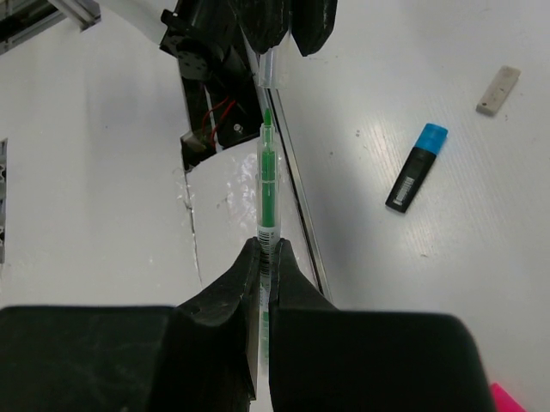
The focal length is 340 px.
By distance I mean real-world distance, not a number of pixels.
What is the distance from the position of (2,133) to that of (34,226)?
22.8 centimetres

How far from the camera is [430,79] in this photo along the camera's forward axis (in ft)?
1.317

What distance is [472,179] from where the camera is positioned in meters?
0.361

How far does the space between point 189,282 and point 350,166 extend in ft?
0.833

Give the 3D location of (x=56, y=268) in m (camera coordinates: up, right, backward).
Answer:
(-0.101, -0.353, -0.520)

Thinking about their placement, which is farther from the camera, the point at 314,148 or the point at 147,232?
the point at 147,232

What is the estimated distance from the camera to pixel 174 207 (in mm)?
476

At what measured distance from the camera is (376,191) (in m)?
0.391

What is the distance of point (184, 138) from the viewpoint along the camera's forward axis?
0.497m

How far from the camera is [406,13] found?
43.1 cm

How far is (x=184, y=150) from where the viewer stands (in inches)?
19.41

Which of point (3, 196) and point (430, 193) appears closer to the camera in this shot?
point (430, 193)

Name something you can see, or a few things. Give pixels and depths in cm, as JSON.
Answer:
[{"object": "green pen", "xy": [267, 184], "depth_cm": 12.8}, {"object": "blue-and-black highlighter", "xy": [417, 168], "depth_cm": 36.9}]

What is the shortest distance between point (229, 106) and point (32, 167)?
395mm

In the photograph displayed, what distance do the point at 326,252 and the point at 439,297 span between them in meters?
0.126

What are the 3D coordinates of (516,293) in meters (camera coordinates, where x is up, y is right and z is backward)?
(-0.087, 0.228, -0.325)

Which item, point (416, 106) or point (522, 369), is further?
point (416, 106)

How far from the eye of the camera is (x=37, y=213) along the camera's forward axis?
1.841 ft
